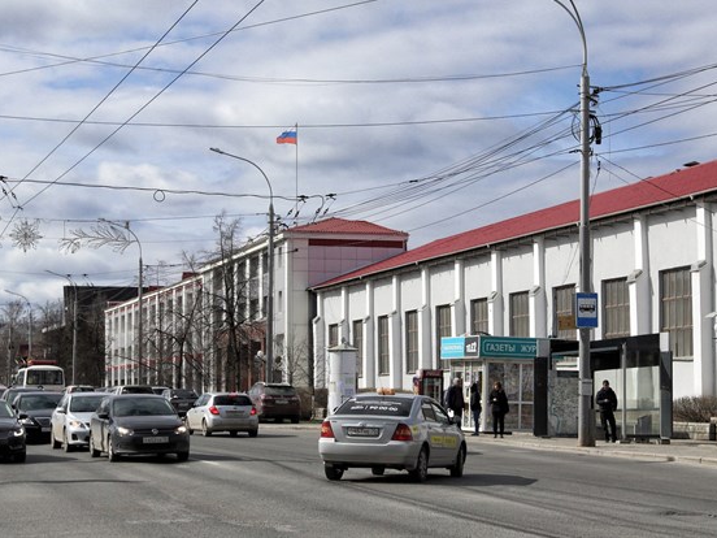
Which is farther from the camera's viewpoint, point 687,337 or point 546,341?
point 687,337

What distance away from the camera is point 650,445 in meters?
33.4

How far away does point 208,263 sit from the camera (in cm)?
7347

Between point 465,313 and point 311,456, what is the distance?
113 ft

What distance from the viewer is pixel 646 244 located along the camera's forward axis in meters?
48.0

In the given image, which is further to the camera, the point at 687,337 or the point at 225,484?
the point at 687,337

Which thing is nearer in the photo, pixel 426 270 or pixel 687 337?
pixel 687 337

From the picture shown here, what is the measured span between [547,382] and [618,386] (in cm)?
210

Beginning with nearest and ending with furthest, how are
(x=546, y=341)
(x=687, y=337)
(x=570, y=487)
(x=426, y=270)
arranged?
(x=570, y=487) → (x=546, y=341) → (x=687, y=337) → (x=426, y=270)

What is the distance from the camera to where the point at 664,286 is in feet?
155

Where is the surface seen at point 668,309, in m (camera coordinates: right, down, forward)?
(11.71, 1.55, 47.17)

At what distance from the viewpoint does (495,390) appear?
38.0 metres

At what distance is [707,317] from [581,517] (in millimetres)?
28757

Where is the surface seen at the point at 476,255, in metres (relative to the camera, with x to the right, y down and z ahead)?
(5.76, -0.67, 61.07)

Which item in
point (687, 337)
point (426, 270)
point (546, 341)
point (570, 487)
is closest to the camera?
point (570, 487)

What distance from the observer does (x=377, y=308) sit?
7283 centimetres

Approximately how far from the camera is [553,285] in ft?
179

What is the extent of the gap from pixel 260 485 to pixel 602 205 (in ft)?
118

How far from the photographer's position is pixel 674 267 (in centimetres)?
4639

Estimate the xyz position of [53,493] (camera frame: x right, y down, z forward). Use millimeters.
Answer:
(-4523, 3327, 18418)

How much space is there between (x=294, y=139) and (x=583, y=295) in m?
22.5

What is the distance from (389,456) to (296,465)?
5.06m

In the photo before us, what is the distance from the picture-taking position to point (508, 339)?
3949cm
